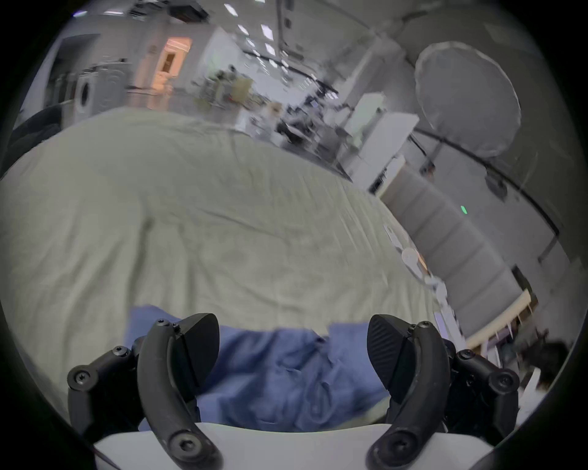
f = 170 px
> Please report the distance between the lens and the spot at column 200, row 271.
0.235 metres
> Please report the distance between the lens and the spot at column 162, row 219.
0.256 metres
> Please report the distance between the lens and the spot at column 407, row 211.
0.948 metres
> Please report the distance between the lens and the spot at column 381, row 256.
0.587 metres
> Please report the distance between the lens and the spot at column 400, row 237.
0.903 metres
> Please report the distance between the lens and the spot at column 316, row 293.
0.322 metres
